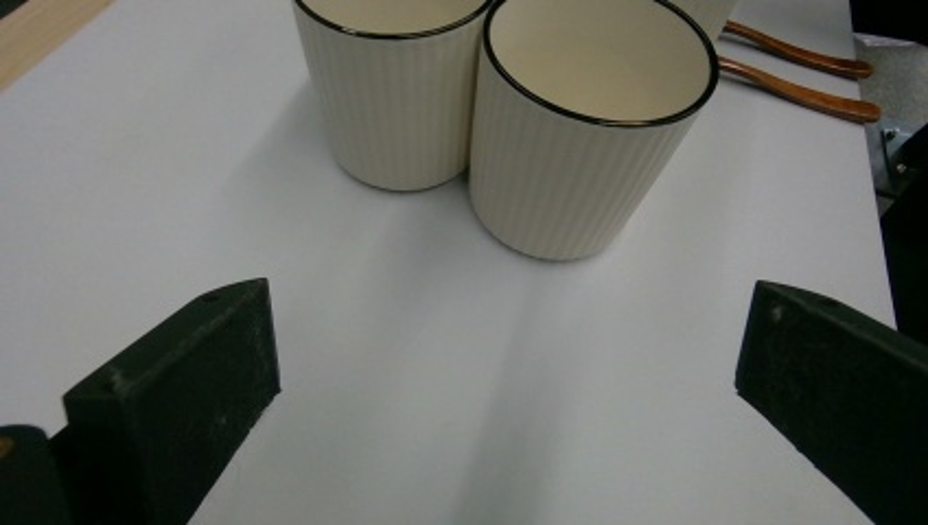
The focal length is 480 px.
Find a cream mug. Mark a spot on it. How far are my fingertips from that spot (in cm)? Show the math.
Where the fingertips would meet: at (504, 294), depth ≈ 11.4 cm
Cream mug: at (598, 77), depth ≈ 23.0 cm
Ahead = object depth - fingertip depth = 23.0 - 11.4 = 11.6 cm
Right of the fingertips ≈ 5.6 cm
Down from the fingertips ≈ -9.7 cm
Total distance = √(ahead² + right² + down²) = √(11.6² + 5.6² + (-9.7)²) = 16.1 cm
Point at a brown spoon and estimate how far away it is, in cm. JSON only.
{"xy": [845, 68], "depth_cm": 32.8}
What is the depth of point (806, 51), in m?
0.335
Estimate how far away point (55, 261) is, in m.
0.224
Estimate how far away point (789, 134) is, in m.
0.299
